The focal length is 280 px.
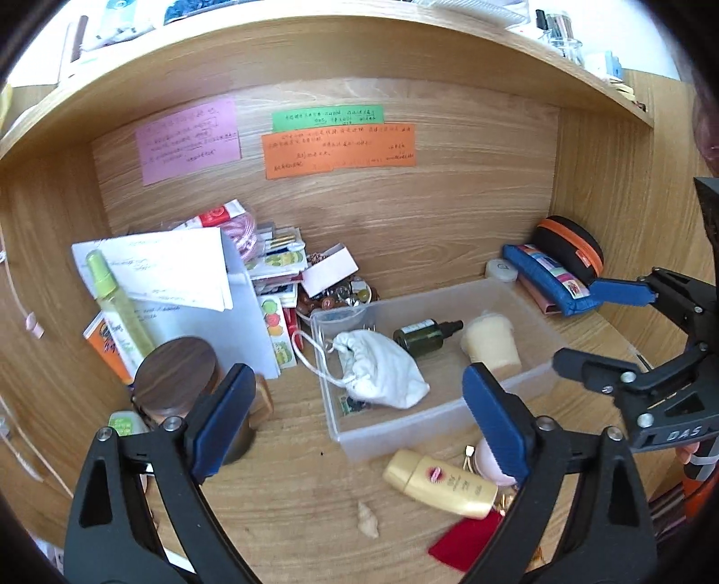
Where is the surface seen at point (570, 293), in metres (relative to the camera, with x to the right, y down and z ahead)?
(0.327, 0.003, 0.339)

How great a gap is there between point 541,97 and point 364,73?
12.00 inches

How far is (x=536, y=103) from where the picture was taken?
33.1 centimetres

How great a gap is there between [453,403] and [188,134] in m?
0.42

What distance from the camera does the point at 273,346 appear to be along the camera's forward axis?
31.9 cm

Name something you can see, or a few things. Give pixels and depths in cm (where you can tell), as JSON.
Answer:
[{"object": "wooden-lidded jar", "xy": [178, 382], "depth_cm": 18.0}, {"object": "white drawstring pouch", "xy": [382, 369], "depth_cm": 26.5}, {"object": "blue pouch", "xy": [546, 279], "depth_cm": 37.9}, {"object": "orange-black case", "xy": [569, 243], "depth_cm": 36.7}, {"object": "dark green bottle", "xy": [423, 335], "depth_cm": 32.5}, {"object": "clear plastic bin", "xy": [535, 373]}]

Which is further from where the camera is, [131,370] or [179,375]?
[131,370]

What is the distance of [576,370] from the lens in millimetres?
111

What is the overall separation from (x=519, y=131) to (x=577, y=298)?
0.30 m

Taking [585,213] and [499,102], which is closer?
[499,102]

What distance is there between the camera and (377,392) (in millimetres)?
248

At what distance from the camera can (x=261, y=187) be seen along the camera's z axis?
33.2 cm

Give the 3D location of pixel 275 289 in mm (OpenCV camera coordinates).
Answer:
(-98, -3, 313)

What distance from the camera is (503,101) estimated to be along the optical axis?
0.33 metres

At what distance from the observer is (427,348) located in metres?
0.33

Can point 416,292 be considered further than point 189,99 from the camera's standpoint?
Yes

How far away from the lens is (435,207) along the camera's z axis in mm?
412

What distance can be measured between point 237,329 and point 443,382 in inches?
9.76
